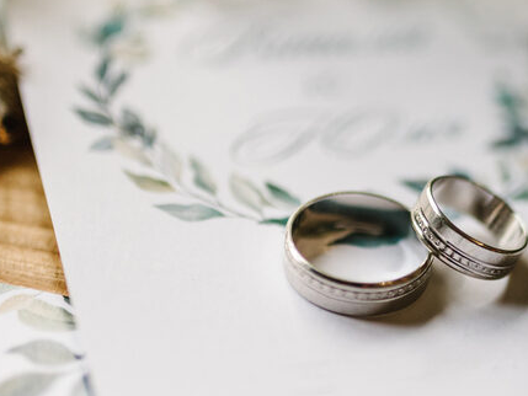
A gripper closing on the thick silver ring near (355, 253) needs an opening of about 0.8 inches.
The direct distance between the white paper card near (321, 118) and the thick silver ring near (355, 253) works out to 1.3 inches.
